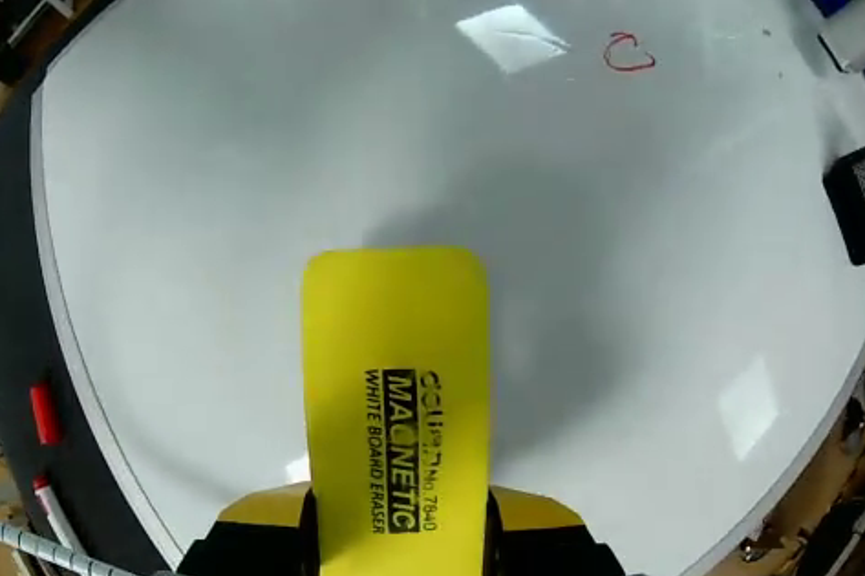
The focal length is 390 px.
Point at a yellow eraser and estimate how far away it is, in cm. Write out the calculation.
Location: (394, 319)
Edges: (308, 434), (489, 430)
Size in the image = √((489 − 308)² + (434 − 430)²) = 181 px
Real size ≈ 4.3 cm
Distance from the camera = focal length × real size ÷ size in the image = 390 × 4.3 ÷ 181 = 9.3 cm
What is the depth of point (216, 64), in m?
0.162
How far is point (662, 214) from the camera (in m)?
0.140
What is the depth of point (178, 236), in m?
0.159
